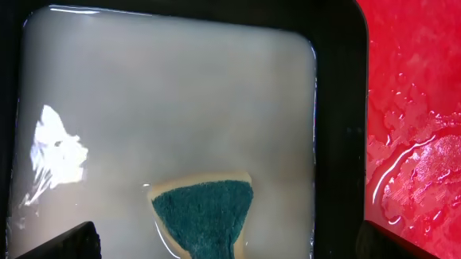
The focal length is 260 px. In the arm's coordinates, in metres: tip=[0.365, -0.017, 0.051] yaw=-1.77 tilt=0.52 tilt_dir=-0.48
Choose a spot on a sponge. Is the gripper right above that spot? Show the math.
Sponge: pixel (201, 202)
Going straight down, the gripper lands at: (219, 221)
Offset right in the image ≈ -0.009 m
Offset up in the image ≈ 0.007 m
Image right, in the arm's axes = (cos(yaw), sin(yaw)) = (cos(-1.77), sin(-1.77)) = (-0.198, -0.980)
Image up, in the arm's axes = (-sin(yaw), cos(yaw)) = (0.980, -0.198)
Move = offset right * image right + offset up * image up = -0.009 * (-0.198, -0.980) + 0.007 * (0.980, -0.198) = (0.009, 0.007) m
Target = tip + move = (0.365, -0.017) + (0.009, 0.007) = (0.374, -0.010) m
Distance to move = sqrt(0.009^2 + 0.007^2) = 0.011 m
Lined up (within 0.02 m)? 0.011 < 0.02, so yes
